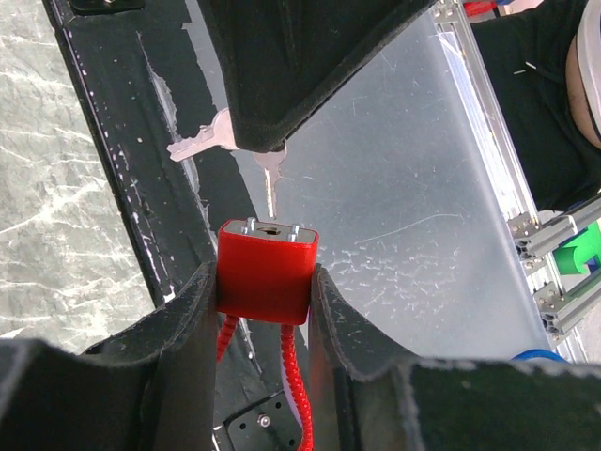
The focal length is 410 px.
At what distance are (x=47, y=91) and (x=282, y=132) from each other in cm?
33.4

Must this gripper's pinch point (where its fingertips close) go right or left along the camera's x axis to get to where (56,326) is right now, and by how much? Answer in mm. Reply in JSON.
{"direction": "left", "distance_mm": 194}

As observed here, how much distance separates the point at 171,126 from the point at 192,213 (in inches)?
3.54

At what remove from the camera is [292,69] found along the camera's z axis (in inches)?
4.32

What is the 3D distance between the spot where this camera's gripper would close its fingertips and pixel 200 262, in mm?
263

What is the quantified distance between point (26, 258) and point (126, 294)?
0.09m

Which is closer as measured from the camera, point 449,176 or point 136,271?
point 136,271

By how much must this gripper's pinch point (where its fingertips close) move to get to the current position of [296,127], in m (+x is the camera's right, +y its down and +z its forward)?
(0.010, -0.048, -0.025)

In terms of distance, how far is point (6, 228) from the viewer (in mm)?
326

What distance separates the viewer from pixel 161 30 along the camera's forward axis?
0.41 meters

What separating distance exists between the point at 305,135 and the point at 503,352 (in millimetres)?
410

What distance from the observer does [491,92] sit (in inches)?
26.02

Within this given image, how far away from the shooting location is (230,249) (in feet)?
0.43

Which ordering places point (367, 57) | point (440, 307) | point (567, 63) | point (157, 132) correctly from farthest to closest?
point (567, 63)
point (440, 307)
point (157, 132)
point (367, 57)

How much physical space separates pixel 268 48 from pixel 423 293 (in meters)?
0.47

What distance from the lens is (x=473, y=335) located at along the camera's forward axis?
55.1cm

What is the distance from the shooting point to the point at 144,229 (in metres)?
0.38

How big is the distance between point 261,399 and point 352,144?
12.26 inches

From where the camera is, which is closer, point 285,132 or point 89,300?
point 285,132

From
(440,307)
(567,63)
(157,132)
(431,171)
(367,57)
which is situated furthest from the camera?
(567,63)

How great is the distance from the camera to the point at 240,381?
0.40 meters

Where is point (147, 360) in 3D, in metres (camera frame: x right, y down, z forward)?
(-0.024, 0.021, 0.062)

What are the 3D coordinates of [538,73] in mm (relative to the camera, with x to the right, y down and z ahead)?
(471, -300, 811)

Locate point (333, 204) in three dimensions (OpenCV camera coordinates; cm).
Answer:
(3.9, -2.5, 47.8)

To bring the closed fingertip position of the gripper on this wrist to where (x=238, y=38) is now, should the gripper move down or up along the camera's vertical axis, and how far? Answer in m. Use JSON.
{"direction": "up", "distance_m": 0.070}

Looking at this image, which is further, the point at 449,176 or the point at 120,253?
the point at 449,176

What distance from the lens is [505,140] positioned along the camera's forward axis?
657mm
